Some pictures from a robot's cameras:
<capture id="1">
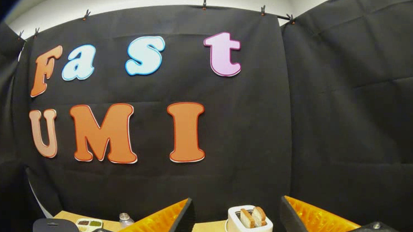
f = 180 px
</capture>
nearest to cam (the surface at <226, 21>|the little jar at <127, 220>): The little jar at <127, 220>.
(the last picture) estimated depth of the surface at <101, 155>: 72.6 cm.
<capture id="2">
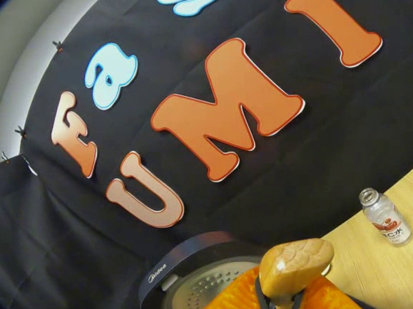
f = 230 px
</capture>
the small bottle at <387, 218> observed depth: 31.9 cm.
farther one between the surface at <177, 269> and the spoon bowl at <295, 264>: The surface at <177, 269>.
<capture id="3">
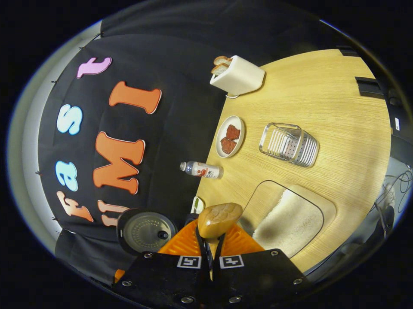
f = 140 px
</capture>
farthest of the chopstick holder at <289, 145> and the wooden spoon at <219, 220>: The chopstick holder.
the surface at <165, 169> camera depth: 77.1 cm.
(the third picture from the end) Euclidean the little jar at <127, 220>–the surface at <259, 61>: 103.4 cm.
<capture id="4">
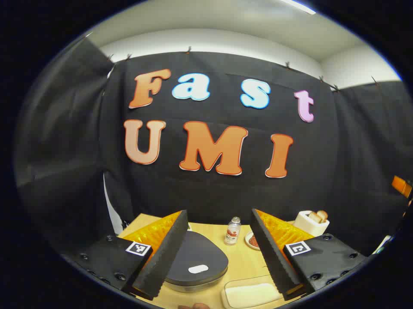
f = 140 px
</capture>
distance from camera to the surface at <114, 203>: 91.5 cm.
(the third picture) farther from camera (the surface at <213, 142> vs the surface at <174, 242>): The surface at <213, 142>.
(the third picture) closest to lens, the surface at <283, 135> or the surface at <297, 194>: The surface at <297, 194>.
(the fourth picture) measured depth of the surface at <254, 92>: 72.6 cm.
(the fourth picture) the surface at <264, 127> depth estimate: 73.9 cm.
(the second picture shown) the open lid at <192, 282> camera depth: 22.7 cm.
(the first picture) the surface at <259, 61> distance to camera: 89.0 cm.
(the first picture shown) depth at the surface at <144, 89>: 77.4 cm.
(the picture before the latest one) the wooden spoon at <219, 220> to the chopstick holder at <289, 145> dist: 29.7 cm.
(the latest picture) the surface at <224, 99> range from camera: 74.7 cm.
